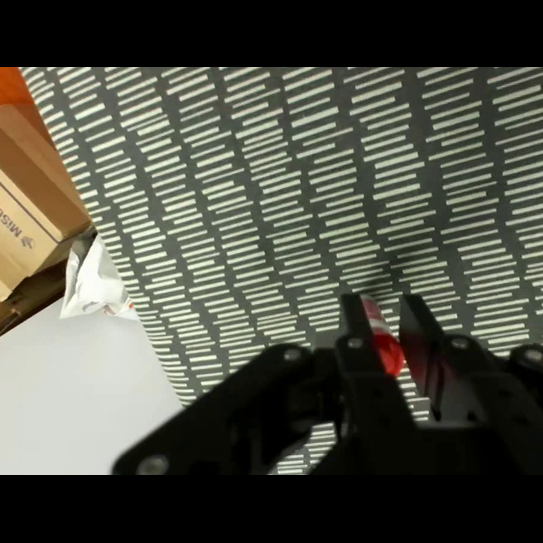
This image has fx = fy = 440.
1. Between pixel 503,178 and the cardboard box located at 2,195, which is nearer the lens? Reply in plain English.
In this photo, of the cardboard box located at 2,195 and pixel 503,178, the one closer to the camera is pixel 503,178.
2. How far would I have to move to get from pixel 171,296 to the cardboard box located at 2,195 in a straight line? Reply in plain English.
The actual distance between pixel 171,296 and the cardboard box located at 2,195 is close to 66.1 centimetres.
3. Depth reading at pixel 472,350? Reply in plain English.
The depth at pixel 472,350 is 12.0 centimetres.
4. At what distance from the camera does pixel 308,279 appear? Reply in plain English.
The depth at pixel 308,279 is 28.8 centimetres.
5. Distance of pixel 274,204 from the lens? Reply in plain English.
Pixel 274,204 is at a depth of 27.5 centimetres.
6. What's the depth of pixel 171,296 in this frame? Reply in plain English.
Along the camera's viewing axis, pixel 171,296 is 32.4 centimetres out.
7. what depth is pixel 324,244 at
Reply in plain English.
Pixel 324,244 lies at roughly 27.6 centimetres from the camera.
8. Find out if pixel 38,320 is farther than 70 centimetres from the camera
yes
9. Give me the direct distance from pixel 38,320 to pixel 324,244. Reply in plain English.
Straight-line distance, pixel 38,320 to pixel 324,244: 78.4 centimetres.
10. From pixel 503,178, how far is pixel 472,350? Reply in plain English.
Measured point to point, pixel 503,178 and pixel 472,350 are 15.0 centimetres apart.
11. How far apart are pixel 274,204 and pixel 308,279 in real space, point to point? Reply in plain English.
Taking depth into account, pixel 274,204 and pixel 308,279 are 5.4 centimetres apart.
